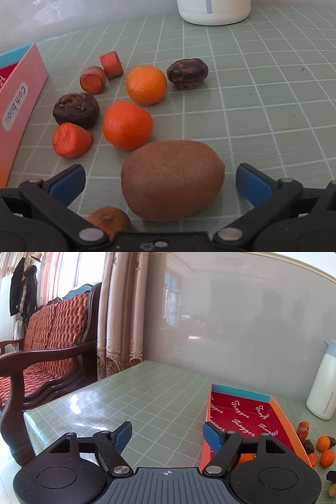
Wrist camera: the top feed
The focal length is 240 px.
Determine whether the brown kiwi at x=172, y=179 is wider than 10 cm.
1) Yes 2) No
2) No

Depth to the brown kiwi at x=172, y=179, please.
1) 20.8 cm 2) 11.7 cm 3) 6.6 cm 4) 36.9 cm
2) 11.7 cm

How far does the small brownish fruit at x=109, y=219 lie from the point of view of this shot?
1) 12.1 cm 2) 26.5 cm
1) 12.1 cm

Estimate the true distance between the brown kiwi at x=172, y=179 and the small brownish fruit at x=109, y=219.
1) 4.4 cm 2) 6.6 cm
1) 4.4 cm

